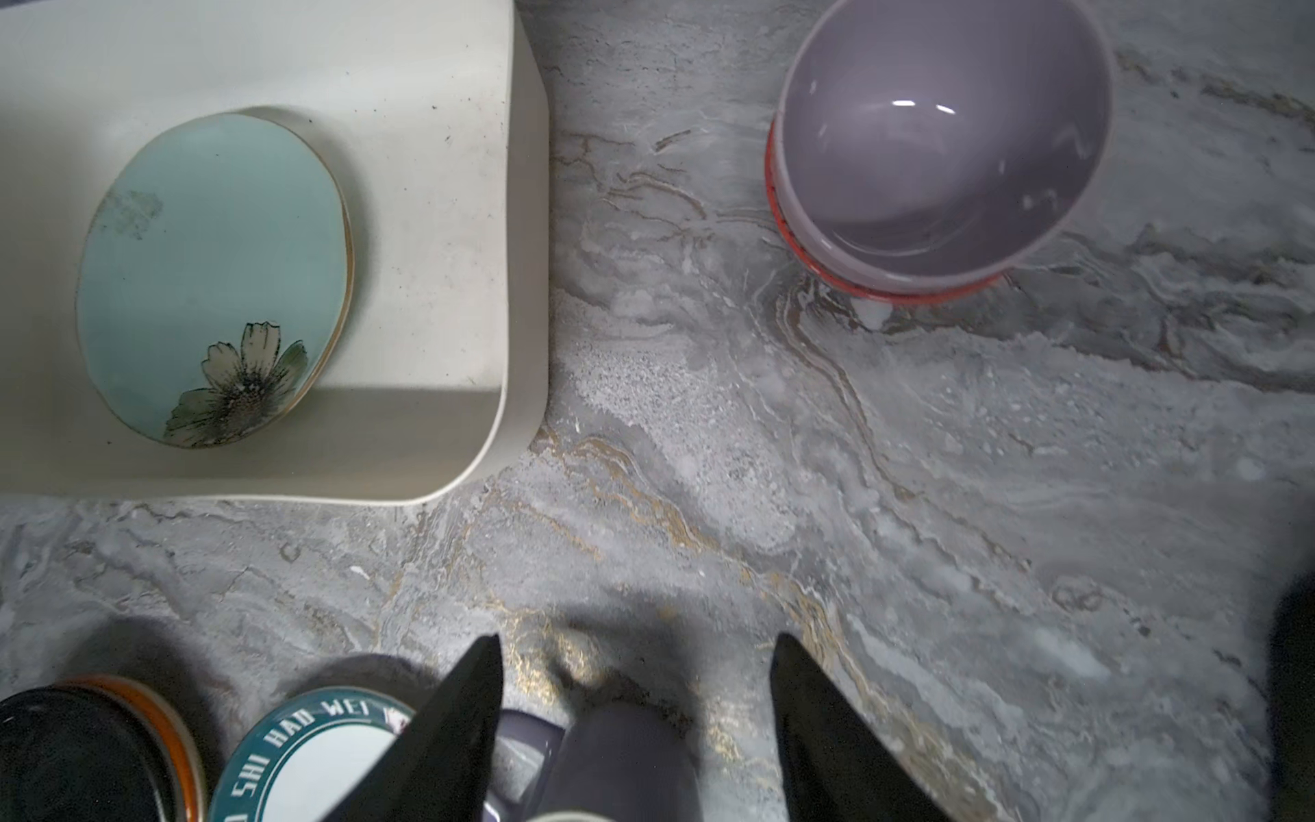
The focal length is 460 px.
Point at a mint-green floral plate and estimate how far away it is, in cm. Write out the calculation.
Position in the image: (213, 262)
Endpoints: (177, 446), (253, 117)
Apparent span = sqrt((253 - 177)^2 + (446 - 117)^2) = 338 px
True span ≈ 21.0 cm
Distance = focal length * true span / apparent span = 460 * 21.0 / 338 = 28.6 cm
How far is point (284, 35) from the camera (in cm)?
28.6
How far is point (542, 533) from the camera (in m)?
0.266
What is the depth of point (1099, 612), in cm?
21.9
